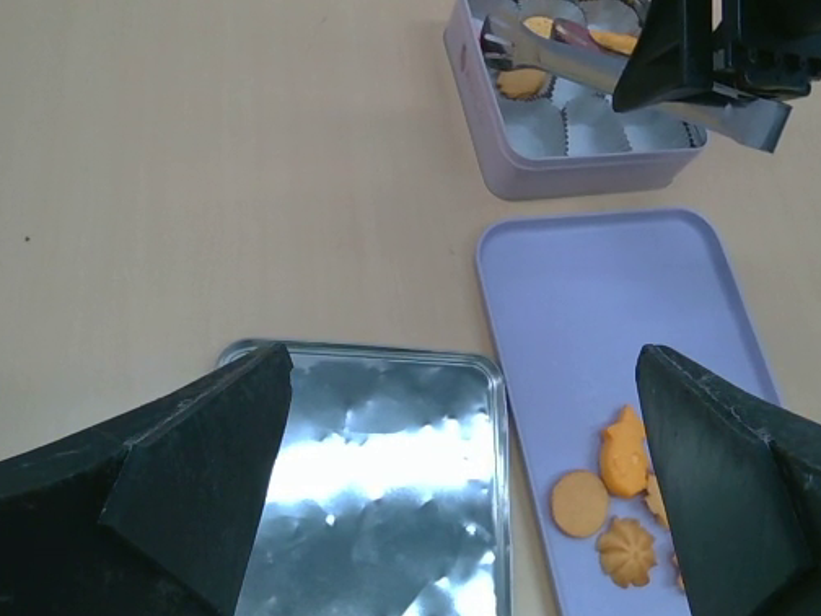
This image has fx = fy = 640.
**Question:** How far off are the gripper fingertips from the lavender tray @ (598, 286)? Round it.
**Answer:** 14 in

